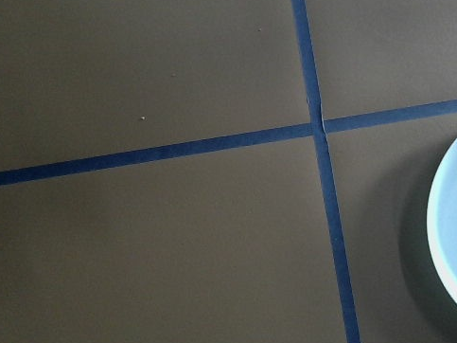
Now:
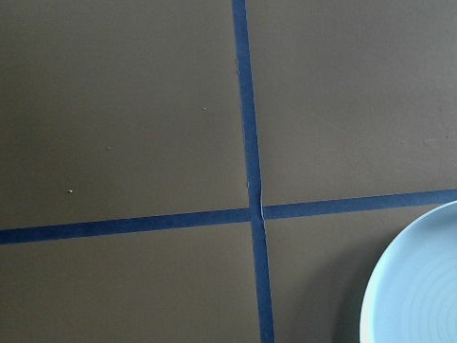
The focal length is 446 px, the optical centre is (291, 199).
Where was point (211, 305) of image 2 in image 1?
[282, 216]
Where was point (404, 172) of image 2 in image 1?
out of view
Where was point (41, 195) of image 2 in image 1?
[117, 124]
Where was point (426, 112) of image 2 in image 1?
out of view
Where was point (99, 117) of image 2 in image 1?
[163, 46]
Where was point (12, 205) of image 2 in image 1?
[92, 134]
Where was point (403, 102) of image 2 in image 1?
[454, 8]
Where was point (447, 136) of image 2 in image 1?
out of view
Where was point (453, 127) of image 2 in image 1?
out of view
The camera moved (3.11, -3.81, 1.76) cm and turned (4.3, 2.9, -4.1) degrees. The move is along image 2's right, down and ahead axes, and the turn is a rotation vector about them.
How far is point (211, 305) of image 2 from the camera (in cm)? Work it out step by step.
Same point in image 1: (282, 216)
Lens distortion: small
With the camera's turn undone = (282, 216) rotated by (-4.3, -2.9, 4.1) degrees = (257, 248)
Parallax in y = 248 - 305 = -57 px
Pixels from centre = 248 - 199 = 49 px
Depth = (focal length * move down - pixels from centre * move ahead) / parallax = (446 * (-3.81) - 49 * 1.76) / (-57) = (-1699.26 - 86.24) / (-57) = -1785.5 / (-57) = 31.3 cm
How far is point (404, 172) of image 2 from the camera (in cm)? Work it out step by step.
Same point in image 1: out of view, so can't triangulate
Estimated depth: about 33.5 cm
